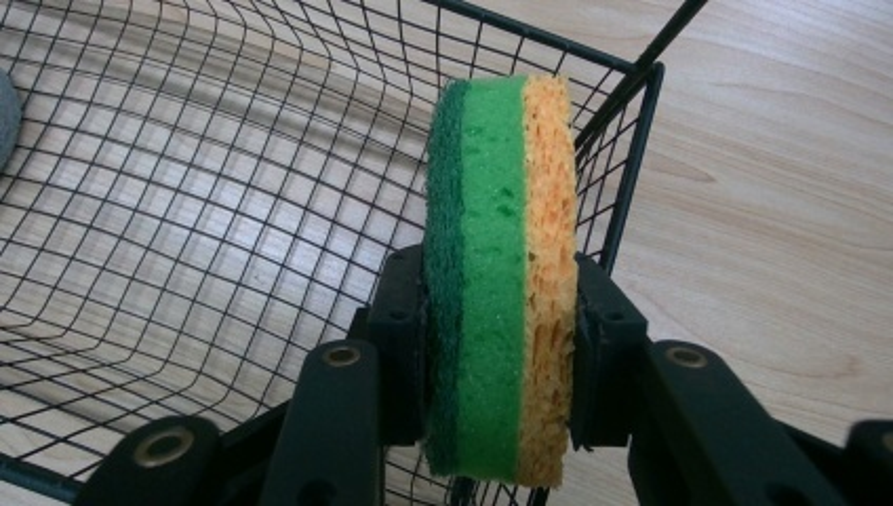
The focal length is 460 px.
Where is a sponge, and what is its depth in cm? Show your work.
Pixel: (500, 268)
Opposite edges: (426, 281), (576, 281)
Size in the image = 576 − 426 = 150 px
True size ≈ 2.6 cm
Distance from the camera = focal length × true size / size in the image = 460 × 2.6 / 150 = 8.0 cm
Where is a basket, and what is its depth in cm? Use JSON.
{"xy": [211, 178], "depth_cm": 19.0}
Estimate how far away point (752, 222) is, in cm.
19.7
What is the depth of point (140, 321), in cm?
17.7
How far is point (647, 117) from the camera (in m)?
0.118
